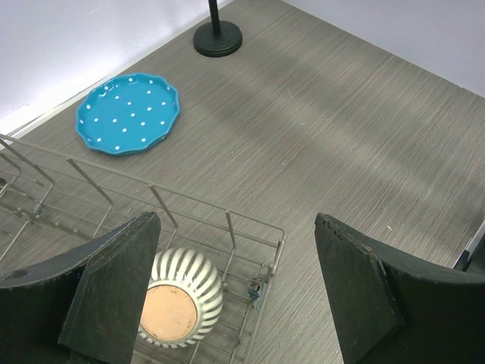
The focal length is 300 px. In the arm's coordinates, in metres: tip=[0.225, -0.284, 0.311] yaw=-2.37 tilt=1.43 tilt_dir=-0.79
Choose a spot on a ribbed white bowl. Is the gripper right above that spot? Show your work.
Ribbed white bowl: at (184, 269)
Where the gripper would land: (250, 311)
Error right in the image: about -0.062 m
Error up in the image: about 0.020 m
Image right, in the arm's axes = (cos(yaw), sin(yaw)) = (cos(-2.37), sin(-2.37)) = (-0.717, -0.697)
Image up, in the arm's axes = (-sin(yaw), cos(yaw)) = (0.697, -0.717)
Move = error right * image right + error up * image up = -0.062 * (-0.717, -0.697) + 0.020 * (0.697, -0.717) = (0.058, 0.029) m
Goal = tip + move = (0.225, -0.284) + (0.058, 0.029) = (0.283, -0.255) m
Distance to move = sqrt(0.058^2 + 0.029^2) = 0.065 m
Lined up (within 0.02 m)? 0.065 >= 0.02, so no
